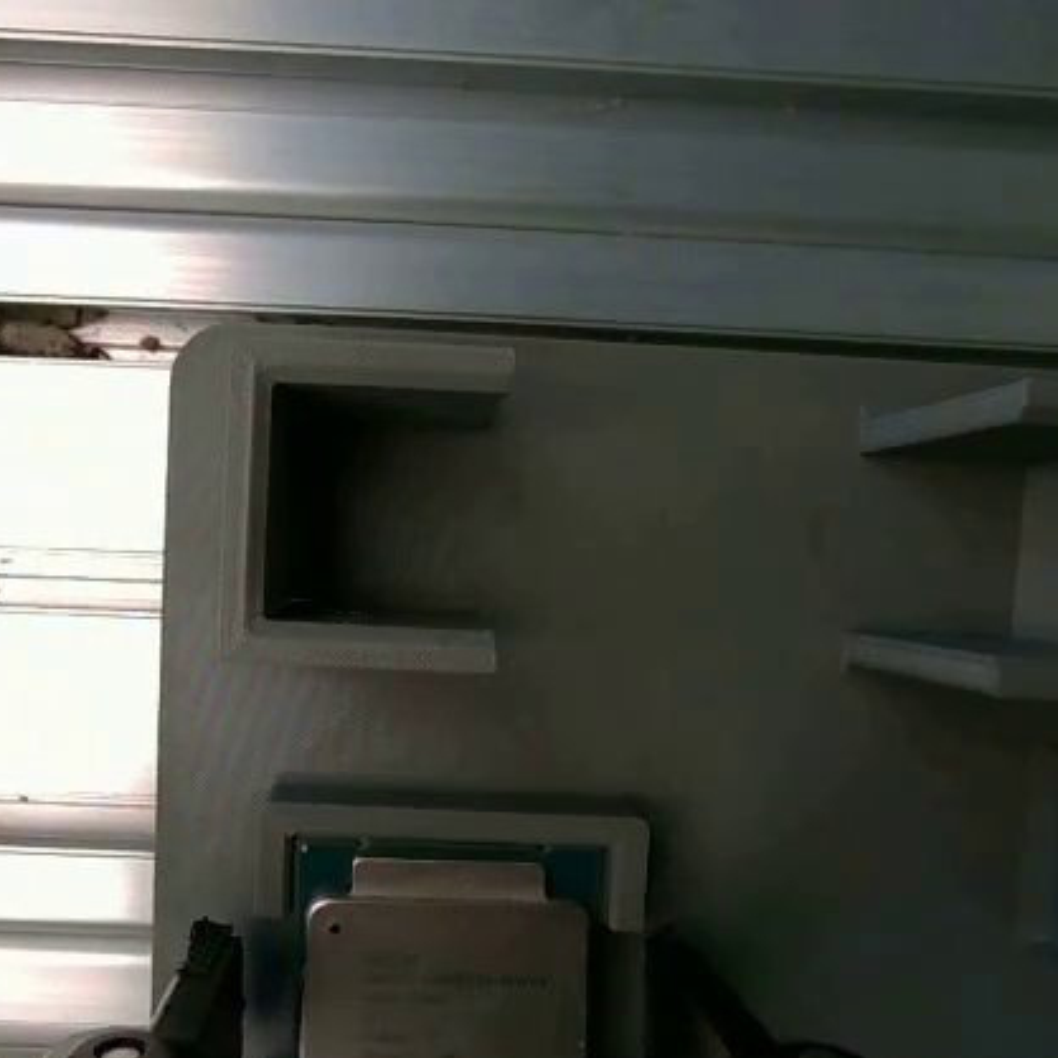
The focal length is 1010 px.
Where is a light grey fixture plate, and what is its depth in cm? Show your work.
Location: (673, 526)
Edges: (163, 696), (1026, 752)
Apparent size = √((1026 − 163)² + (752 − 696)²) = 865 px
Real size ≈ 13.9 cm
Distance = focal length × real size / apparent size = 1010 × 13.9 / 865 = 16.2 cm
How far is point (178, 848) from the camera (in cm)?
15.9
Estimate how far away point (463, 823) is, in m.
0.149
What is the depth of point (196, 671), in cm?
15.7
